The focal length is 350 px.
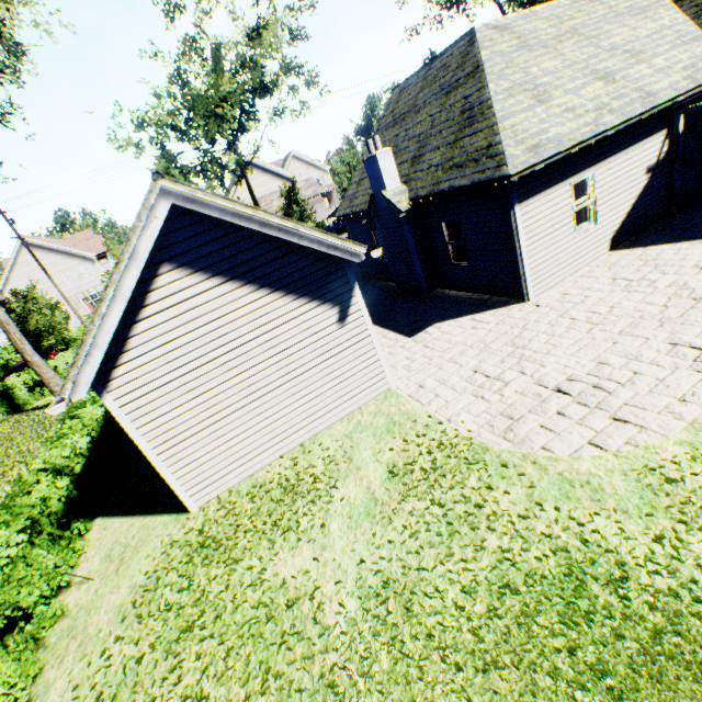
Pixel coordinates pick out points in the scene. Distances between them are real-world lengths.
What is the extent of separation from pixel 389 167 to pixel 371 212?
191cm

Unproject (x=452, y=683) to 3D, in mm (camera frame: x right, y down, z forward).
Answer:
(1022, 3355, 3537)

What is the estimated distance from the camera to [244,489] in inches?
289

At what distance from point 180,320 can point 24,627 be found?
595 cm

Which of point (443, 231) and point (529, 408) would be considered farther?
point (443, 231)

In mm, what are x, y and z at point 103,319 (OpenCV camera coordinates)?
(-3807, -481, 5402)

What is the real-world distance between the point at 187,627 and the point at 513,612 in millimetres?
4442

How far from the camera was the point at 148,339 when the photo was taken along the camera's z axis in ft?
20.3

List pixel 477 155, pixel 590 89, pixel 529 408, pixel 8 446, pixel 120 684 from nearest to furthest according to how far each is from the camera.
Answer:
pixel 120 684 < pixel 529 408 < pixel 477 155 < pixel 590 89 < pixel 8 446

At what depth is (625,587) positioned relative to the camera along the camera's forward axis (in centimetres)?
366

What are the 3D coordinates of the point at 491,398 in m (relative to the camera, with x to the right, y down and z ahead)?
(2.81, 0.95, 7.01)

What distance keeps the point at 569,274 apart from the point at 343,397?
7833mm

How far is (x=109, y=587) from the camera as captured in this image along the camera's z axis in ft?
20.7

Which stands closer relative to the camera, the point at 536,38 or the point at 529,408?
the point at 529,408

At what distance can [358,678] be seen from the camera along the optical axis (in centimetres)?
386

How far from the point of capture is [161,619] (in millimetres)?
5281

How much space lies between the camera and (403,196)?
39.9 feet

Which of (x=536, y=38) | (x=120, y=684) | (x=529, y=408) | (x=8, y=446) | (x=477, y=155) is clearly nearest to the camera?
(x=120, y=684)

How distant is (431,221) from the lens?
39.3 feet

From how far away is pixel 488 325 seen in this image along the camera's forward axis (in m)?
9.65

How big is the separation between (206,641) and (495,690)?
3.75 meters

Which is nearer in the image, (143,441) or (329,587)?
(329,587)

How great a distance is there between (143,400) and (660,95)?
15.7 m
